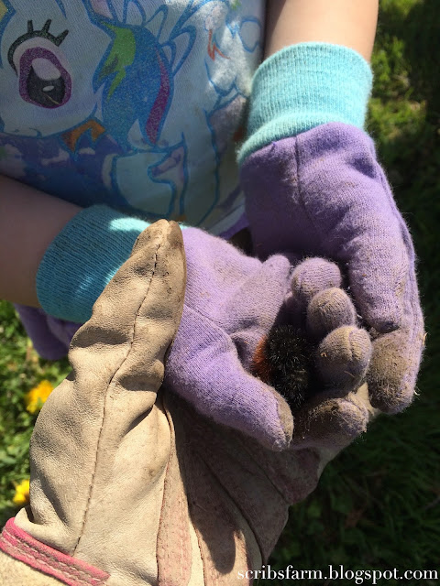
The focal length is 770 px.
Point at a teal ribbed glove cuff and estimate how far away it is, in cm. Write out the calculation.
Position in the image: (306, 92)
Edges: (247, 121), (368, 63)
Size in pixels = √((368 − 247)² + (121 − 63)²) = 134 px
True size ≈ 6.3 cm
Distance = focal length × true size ÷ size in pixels = 770 × 6.3 ÷ 134 = 36.2 cm
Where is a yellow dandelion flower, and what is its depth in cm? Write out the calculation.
Position in the image: (38, 396)
Edges: (27, 410), (49, 381)
Size in pixels = √((49 − 27)² + (410 − 381)²) = 36 px
True size ≈ 2.7 cm
Distance = focal length × true size ÷ size in pixels = 770 × 2.7 ÷ 36 = 57.8 cm
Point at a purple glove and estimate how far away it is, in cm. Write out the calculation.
Position in the image: (348, 233)
Edges: (291, 139), (412, 397)
Size in pixels = √((412 − 291)² + (397 − 139)²) = 285 px
True size ≈ 12.5 cm
Distance = focal length × true size ÷ size in pixels = 770 × 12.5 ÷ 285 = 33.8 cm
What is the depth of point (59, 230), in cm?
35.6
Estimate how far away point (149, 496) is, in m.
0.292
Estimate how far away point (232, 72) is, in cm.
36.9
